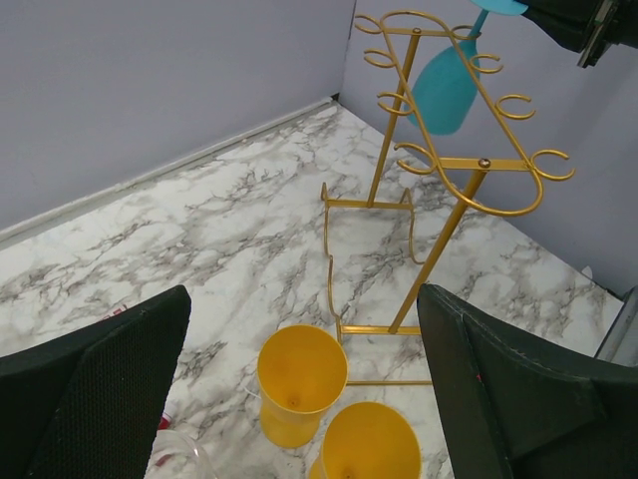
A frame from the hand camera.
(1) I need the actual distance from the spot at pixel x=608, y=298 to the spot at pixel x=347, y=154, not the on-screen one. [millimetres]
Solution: about 549 mm
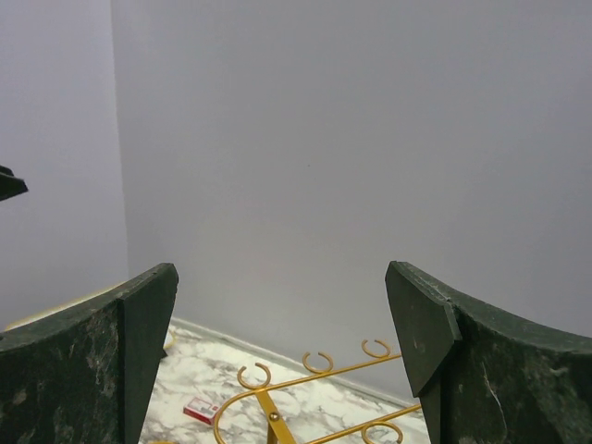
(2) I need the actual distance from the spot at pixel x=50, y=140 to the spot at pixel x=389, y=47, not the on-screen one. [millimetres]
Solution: about 775 mm
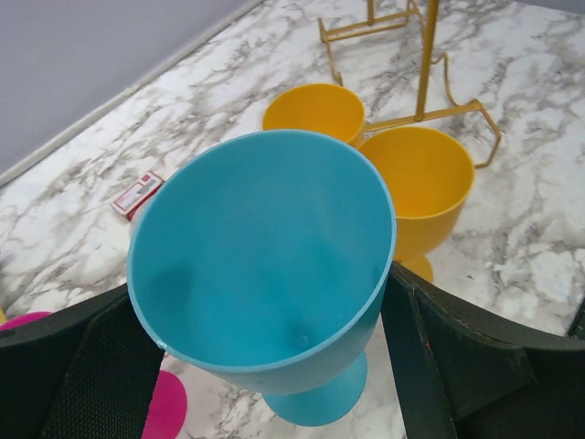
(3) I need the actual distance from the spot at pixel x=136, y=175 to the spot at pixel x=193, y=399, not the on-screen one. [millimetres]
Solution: about 328 mm
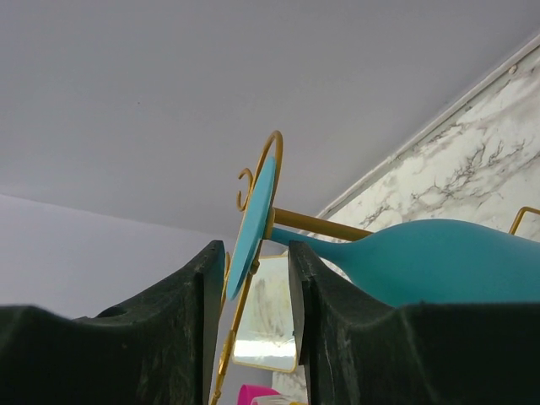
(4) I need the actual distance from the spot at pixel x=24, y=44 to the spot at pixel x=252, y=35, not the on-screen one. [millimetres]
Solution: about 357 mm
